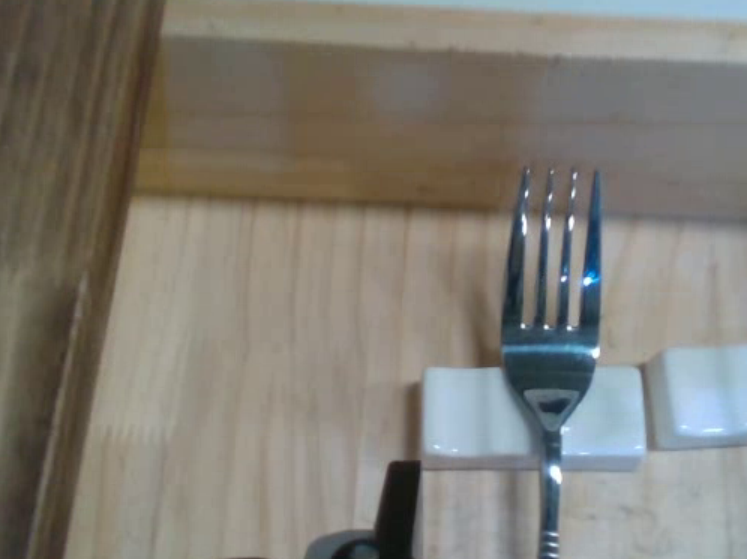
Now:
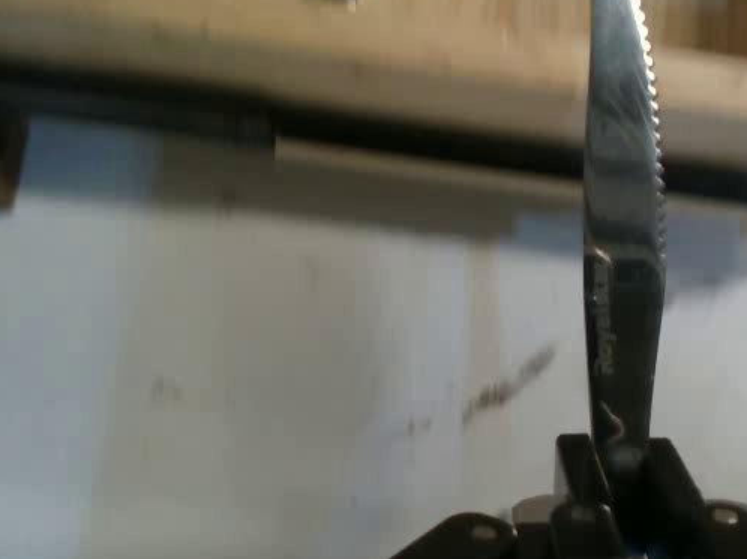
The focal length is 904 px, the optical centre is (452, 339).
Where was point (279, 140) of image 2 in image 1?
out of view
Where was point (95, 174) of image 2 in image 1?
out of view
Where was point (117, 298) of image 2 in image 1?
out of view
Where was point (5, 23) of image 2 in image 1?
out of view
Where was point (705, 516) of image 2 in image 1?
on the gripper
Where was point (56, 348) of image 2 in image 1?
out of view
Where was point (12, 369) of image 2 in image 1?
out of view
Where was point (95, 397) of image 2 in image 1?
out of view
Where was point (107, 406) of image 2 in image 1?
out of view
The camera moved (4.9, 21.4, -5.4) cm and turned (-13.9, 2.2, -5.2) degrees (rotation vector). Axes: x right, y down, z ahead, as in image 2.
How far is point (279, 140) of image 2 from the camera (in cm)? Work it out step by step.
In image 1: out of view, so can't triangulate
Depth by eye ≈ 29.9 cm
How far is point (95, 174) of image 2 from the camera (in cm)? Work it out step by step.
In image 1: out of view, so can't triangulate
Depth by eye ≈ 34.7 cm
